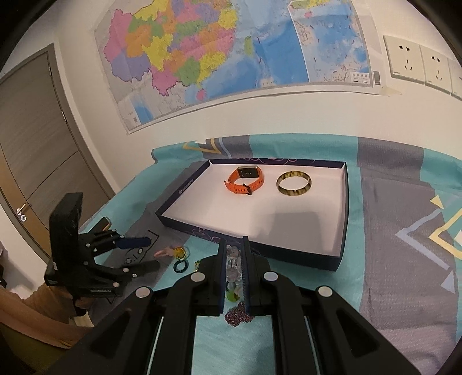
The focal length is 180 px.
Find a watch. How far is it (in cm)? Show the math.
Location: (249, 171)
Opposite edges: (232, 192), (259, 167)
Size in the image = sqrt((259 - 232)**2 + (192 - 167)**2) = 37 px
Physical size ~ 7.0 cm
Distance from the camera = focal length * physical size / size in the image = 180 * 7.0 / 37 = 34.1 cm
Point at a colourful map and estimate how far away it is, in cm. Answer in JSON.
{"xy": [170, 56], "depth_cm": 35.0}
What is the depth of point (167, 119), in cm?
52.9
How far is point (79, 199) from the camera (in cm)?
18.1
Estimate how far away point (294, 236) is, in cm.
21.7
